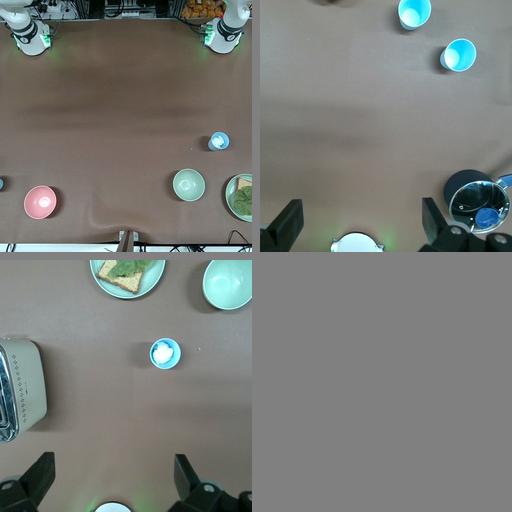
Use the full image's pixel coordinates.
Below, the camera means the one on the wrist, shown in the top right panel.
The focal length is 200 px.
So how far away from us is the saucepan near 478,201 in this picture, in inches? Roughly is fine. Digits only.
23

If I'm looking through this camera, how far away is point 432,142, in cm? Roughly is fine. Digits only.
64

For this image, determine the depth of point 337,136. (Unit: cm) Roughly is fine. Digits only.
64

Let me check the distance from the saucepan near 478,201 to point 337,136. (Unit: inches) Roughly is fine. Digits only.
18

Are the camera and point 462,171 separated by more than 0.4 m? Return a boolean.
True

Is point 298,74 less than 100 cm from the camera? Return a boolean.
True

